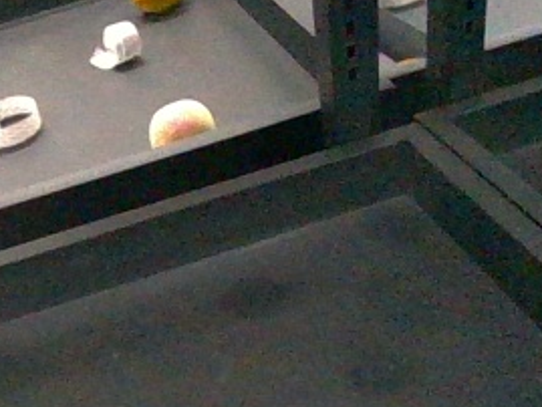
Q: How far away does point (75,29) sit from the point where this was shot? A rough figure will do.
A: 136 cm
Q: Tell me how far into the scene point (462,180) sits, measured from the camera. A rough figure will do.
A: 79 cm
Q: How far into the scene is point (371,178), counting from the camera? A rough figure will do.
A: 86 cm
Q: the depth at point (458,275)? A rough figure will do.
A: 77 cm
